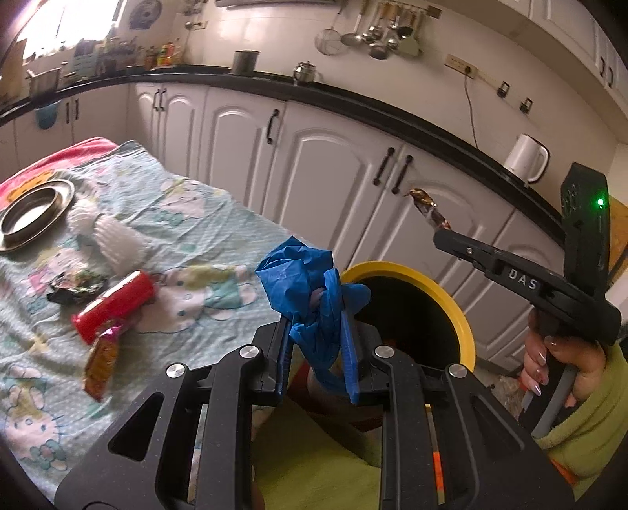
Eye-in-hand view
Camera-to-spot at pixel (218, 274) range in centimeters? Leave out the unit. 24.5
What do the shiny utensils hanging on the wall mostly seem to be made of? Shiny metal
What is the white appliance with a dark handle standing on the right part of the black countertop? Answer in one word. Kettle
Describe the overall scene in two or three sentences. This is a kitchen with white cabinets under a curved-looking black countertop and utensils hanging on the wall. A black gripper holds a crumpled blue item near a yellow-rimmed bin, while a hand on the right holds another black gripper with a shiny wrapper at its tip. On the left, a table with a patterned cloth has a red cylinder, wrappers and a round metal dish on it.
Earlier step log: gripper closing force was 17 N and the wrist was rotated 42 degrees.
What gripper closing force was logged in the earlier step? The logged gripper closing force was 17 N.
